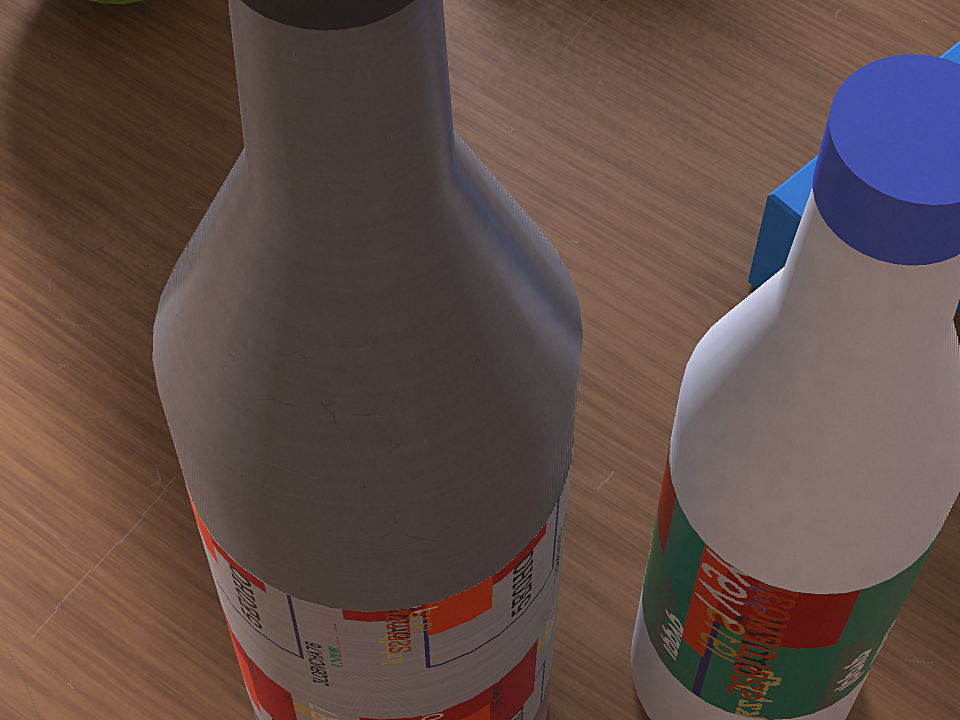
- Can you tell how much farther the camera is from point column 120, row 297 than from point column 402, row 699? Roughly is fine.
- Around 172 mm deeper.
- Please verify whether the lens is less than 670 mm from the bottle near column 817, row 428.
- Yes.
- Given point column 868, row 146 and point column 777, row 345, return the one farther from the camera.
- Probably point column 777, row 345.
